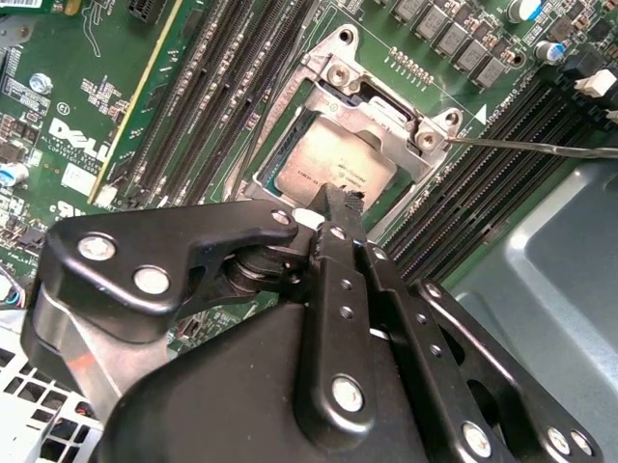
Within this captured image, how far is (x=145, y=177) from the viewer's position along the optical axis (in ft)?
0.554

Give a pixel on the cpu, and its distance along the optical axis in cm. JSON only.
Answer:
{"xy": [327, 164], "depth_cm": 16.3}

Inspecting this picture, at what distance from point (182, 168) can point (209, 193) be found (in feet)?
0.054

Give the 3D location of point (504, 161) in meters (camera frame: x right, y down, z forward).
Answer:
(0.088, -0.030, 0.169)

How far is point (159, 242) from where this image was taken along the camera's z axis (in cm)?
7.9

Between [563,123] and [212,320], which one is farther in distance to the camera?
[212,320]

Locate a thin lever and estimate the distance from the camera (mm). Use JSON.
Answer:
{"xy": [541, 147], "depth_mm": 117}

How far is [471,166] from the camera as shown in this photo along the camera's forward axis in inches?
6.68

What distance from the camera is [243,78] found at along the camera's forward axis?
152 millimetres

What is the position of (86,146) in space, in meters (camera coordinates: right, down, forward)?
(-0.098, -0.037, 0.167)

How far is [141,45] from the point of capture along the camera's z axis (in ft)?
0.486

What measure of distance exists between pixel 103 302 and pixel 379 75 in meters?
0.133

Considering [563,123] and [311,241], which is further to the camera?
[563,123]

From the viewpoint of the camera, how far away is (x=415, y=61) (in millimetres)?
152

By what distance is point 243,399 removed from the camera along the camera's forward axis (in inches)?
2.40

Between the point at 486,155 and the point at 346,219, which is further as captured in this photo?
the point at 486,155

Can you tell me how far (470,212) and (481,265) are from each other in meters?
0.032

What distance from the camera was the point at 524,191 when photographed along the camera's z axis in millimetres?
177

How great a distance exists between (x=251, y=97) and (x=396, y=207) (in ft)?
0.269
